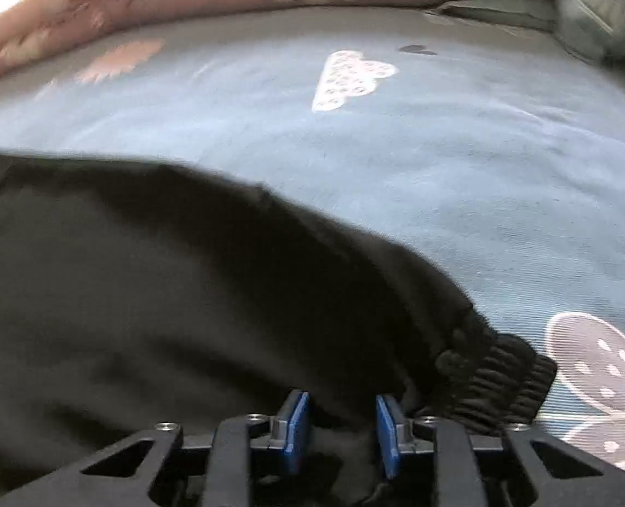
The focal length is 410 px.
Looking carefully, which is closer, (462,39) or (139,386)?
(139,386)

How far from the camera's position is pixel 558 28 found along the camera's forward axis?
0.440 m

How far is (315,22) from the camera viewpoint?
499 mm

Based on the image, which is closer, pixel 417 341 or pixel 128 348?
pixel 417 341

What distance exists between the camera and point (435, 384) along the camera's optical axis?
132 mm

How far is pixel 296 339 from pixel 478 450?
88 millimetres

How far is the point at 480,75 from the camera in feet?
1.166

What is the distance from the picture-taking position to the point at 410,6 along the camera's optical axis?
55.1cm

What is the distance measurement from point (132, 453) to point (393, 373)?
92 millimetres

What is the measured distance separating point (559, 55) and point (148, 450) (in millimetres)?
567

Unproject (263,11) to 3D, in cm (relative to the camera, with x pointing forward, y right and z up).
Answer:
(58.1, -8.7, 39.7)

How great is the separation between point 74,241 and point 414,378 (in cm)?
23.0

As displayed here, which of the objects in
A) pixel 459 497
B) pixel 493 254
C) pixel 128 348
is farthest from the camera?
pixel 493 254

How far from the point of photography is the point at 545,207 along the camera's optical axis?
22.7cm

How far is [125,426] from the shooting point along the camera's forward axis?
0.444ft

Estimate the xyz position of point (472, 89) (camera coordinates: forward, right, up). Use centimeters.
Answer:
(33.1, 13.9, 15.3)

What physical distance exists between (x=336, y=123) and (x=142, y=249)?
167 millimetres

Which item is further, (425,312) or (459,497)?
(425,312)

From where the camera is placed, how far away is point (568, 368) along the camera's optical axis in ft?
0.520

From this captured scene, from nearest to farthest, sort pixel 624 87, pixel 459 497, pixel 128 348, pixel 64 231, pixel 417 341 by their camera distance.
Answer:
pixel 459 497 → pixel 417 341 → pixel 128 348 → pixel 64 231 → pixel 624 87

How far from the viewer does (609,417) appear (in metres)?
0.138

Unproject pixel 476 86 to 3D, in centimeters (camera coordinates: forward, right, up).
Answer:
(33.7, 14.6, 16.0)

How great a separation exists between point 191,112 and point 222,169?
4.26 inches
